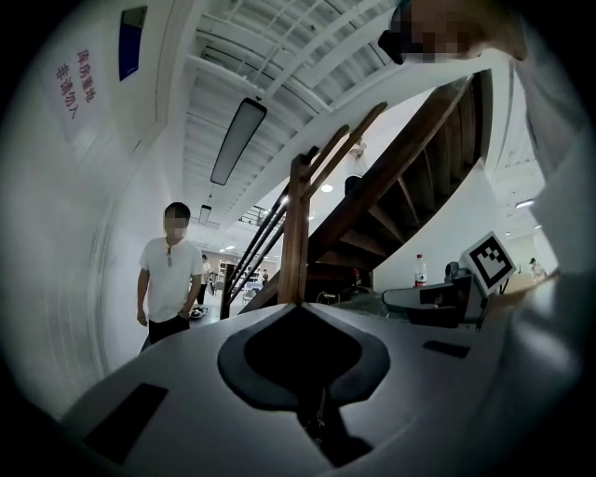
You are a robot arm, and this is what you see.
what depth is the point at (258, 221) at
Measure in feet. Digits only. 16.9
Depth estimate for the point at (261, 235), please. Measure in feet. Digits only. 5.6
Need depth of the point at (292, 182) from the camera. Measure in feet. Digits only. 4.1
